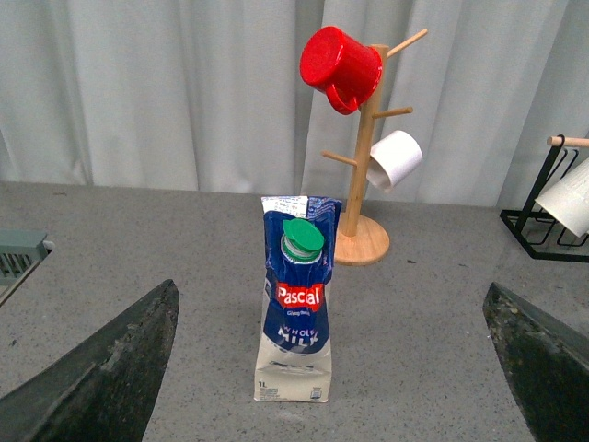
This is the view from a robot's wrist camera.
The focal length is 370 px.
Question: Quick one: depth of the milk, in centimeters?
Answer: ~26.8 centimetres

